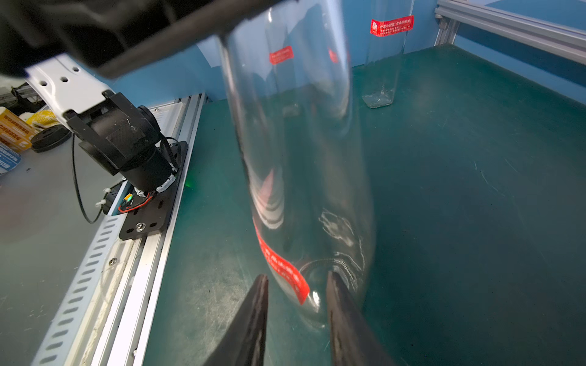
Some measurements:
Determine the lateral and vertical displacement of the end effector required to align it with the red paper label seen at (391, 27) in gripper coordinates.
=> right: 159 millimetres, up: 135 millimetres
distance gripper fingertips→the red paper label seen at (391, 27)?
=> 398 millimetres
